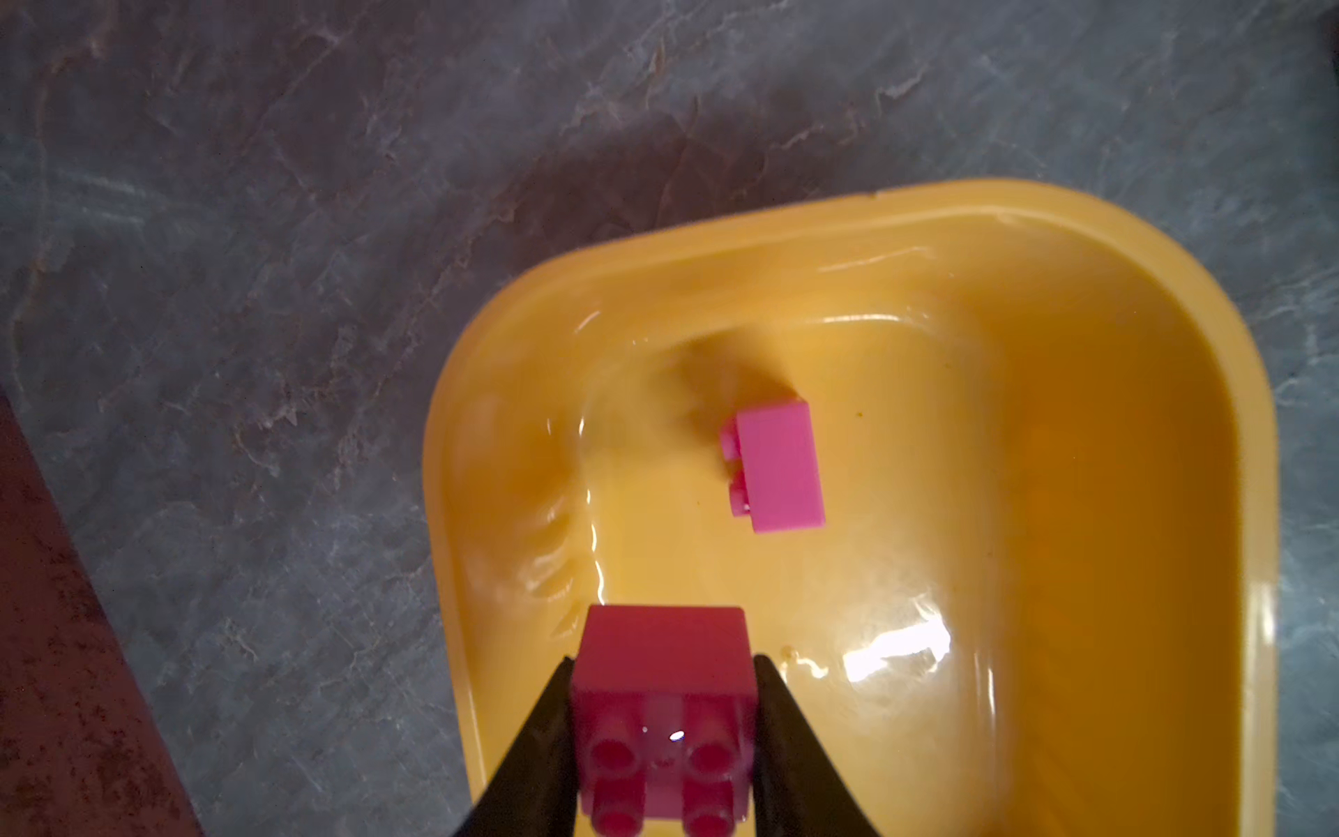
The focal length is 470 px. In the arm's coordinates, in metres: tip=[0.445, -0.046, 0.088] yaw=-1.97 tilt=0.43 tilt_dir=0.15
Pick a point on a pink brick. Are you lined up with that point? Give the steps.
Pink brick: pixel (663, 633)
Spot straight below the gripper: (660, 687)
Offset right in the picture ≈ 0.001 m
Offset up in the picture ≈ 0.010 m
Picture right, in the arm's axes = (cos(yaw), sin(yaw)) = (cos(-1.97), sin(-1.97)) = (-0.389, -0.921)
Picture up, in the arm's axes = (-sin(yaw), cos(yaw)) = (0.921, -0.389)
Move = offset right × picture right + offset up × picture up = 0.001 × (-0.389, -0.921) + 0.010 × (0.921, -0.389) = (0.009, -0.005) m
Goal = tip + move = (0.445, -0.046) + (0.009, -0.005) = (0.454, -0.051) m
Length of the move = √(0.009² + (-0.005)²) = 0.010 m
Lined up (within 0.02 m)? 0.010 < 0.02, so yes
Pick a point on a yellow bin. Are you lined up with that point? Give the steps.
Yellow bin: pixel (1086, 290)
Spot straight below the gripper: (660, 687)
Offset right in the picture ≈ 0.080 m
Offset up in the picture ≈ 0.073 m
Picture right, in the arm's axes = (cos(yaw), sin(yaw)) = (cos(-1.97), sin(-1.97)) = (-0.389, -0.921)
Picture up, in the arm's axes = (-sin(yaw), cos(yaw)) = (0.921, -0.389)
Move = offset right × picture right + offset up × picture up = 0.080 × (-0.389, -0.921) + 0.073 × (0.921, -0.389) = (0.036, -0.102) m
Goal = tip + move = (0.445, -0.046) + (0.036, -0.102) = (0.481, -0.148) m
Length of the move = √(0.036² + (-0.102)²) = 0.108 m
Lined up (within 0.02 m)? 0.108 ≥ 0.02, so no
